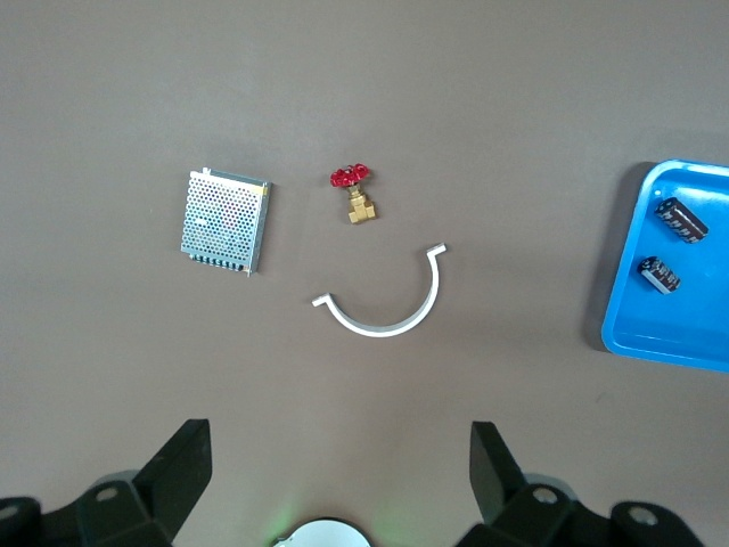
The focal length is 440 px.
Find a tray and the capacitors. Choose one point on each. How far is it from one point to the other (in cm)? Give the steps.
Tray: at (622, 332), depth ≈ 62.2 cm
Capacitors: at (658, 275), depth ≈ 57.7 cm
Offset across the image ≈ 8.4 cm
Depth offset = 62.2 - 57.7 = 4.5 cm
Total distance = √(offset across the image² + depth offset²) = √(8.4² + 4.5²) = 9.5 cm
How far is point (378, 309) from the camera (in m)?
0.64
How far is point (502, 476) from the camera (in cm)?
11.6
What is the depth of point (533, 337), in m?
0.64
